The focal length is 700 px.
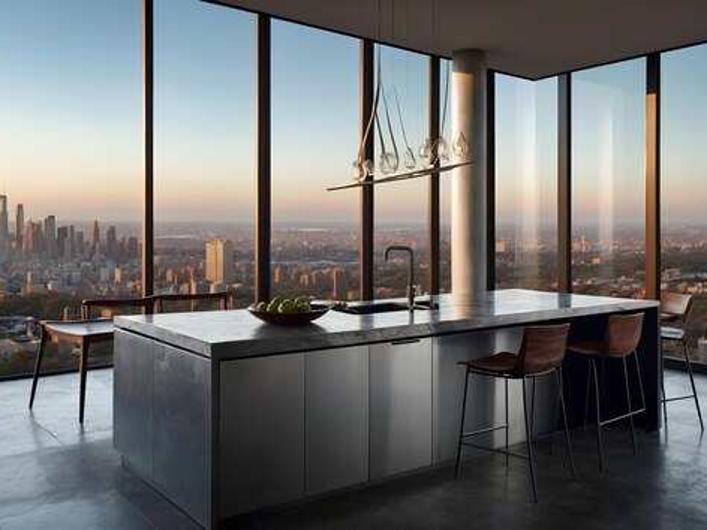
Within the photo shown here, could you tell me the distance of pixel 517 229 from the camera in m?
7.86

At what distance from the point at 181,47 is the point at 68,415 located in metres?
3.17

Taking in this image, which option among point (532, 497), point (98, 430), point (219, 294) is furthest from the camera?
point (219, 294)

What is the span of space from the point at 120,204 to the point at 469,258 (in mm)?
3121

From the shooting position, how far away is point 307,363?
126 inches

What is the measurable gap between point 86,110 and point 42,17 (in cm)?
79

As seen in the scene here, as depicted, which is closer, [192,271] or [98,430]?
[98,430]

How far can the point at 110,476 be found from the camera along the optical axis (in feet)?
11.8

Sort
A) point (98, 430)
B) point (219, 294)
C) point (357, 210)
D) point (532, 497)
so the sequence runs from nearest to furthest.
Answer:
point (532, 497) → point (98, 430) → point (219, 294) → point (357, 210)

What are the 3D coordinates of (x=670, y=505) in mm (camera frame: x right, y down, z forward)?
(1495, 1135, 3312)

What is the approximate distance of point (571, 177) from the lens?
296 inches

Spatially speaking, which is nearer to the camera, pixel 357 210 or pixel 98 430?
pixel 98 430

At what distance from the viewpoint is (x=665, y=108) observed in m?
6.72

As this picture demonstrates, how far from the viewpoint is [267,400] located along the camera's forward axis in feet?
10.1

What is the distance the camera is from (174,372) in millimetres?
3173

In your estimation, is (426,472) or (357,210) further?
(357,210)

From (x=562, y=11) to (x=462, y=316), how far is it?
9.85ft

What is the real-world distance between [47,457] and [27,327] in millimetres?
1962

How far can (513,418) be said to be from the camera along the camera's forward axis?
420 cm

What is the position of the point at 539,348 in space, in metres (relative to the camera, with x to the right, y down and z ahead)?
(0.93, 0.41, 3.50)

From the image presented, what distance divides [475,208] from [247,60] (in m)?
2.43

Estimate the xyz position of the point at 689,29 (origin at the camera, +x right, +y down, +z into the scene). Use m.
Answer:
(2.84, -2.00, 5.93)

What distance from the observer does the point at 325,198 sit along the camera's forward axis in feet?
21.7
